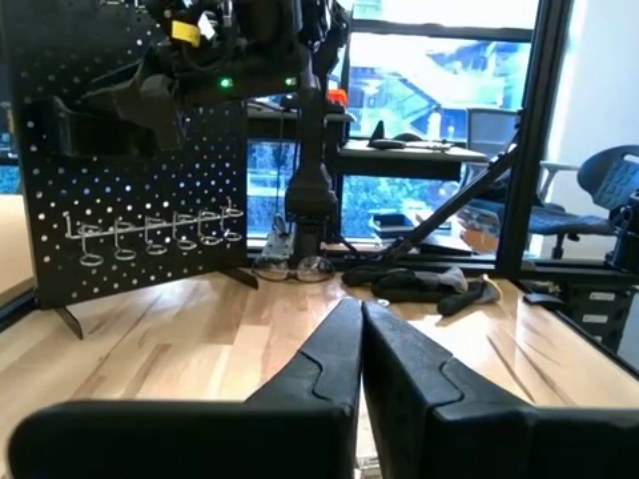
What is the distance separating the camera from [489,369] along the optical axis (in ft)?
1.574

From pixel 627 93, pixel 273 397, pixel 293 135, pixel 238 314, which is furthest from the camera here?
pixel 627 93

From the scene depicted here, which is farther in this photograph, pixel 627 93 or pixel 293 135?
pixel 627 93

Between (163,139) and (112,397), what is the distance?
0.239 metres

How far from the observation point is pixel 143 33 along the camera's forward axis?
1.678 feet

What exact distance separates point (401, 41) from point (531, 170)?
286.0cm

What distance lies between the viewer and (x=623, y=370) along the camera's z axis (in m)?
0.490

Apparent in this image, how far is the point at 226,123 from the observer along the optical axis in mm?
611

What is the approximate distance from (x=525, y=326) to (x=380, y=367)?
23.00 inches

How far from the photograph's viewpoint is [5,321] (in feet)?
1.645

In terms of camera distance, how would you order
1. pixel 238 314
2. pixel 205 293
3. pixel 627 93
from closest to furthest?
pixel 238 314 → pixel 205 293 → pixel 627 93

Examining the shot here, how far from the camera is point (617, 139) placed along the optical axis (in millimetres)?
2939

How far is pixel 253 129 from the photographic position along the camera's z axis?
108.4 cm

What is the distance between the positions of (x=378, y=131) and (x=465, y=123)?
8.083 ft

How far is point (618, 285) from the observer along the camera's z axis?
2.575ft

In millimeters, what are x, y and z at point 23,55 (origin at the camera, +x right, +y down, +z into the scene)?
(-309, -192, 438)

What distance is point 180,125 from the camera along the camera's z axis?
1.201 feet

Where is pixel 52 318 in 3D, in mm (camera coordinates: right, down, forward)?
(-335, 100, 527)

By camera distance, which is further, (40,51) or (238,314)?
(238,314)

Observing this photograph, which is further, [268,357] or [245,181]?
[245,181]

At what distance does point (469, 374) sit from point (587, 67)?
351.8 centimetres

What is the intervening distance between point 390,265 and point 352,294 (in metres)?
0.130

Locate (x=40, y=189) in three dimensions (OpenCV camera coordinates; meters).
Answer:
(-0.312, -0.056, 0.471)
